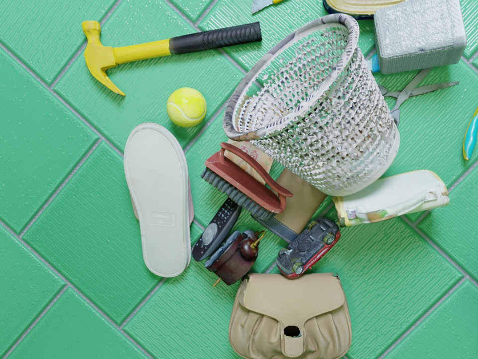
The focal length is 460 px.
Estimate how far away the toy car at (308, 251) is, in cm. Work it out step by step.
Opposite edges: (281, 273), (335, 222)
True size parallel to the image plane ≈ 12.2 cm
Size in pixels = √((335 − 281)² + (273 − 222)²) = 74 px
Distance from the camera = focal length × true size ÷ size in pixels = 460 × 12.2 ÷ 74 = 75.8 cm
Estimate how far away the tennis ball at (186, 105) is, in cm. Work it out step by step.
Opposite edges: (186, 87), (186, 127)
True size parallel to the image plane ≈ 6.7 cm
Size in pixels = 127 − 87 = 40 px
Distance from the camera = focal length × true size ÷ size in pixels = 460 × 6.7 ÷ 40 = 77.0 cm
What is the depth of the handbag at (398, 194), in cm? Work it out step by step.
Opposite edges: (336, 211), (445, 185)
True size parallel to the image plane ≈ 16.8 cm
Size in pixels = √((445 − 336)² + (211 − 185)²) = 112 px
Distance from the camera = focal length × true size ÷ size in pixels = 460 × 16.8 ÷ 112 = 69.0 cm
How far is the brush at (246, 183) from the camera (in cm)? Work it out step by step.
Opposite edges: (211, 156), (284, 210)
True size parallel to the image plane ≈ 14.5 cm
Size in pixels = √((284 − 211)² + (210 − 156)²) = 91 px
Distance from the camera = focal length × true size ÷ size in pixels = 460 × 14.5 ÷ 91 = 73.3 cm
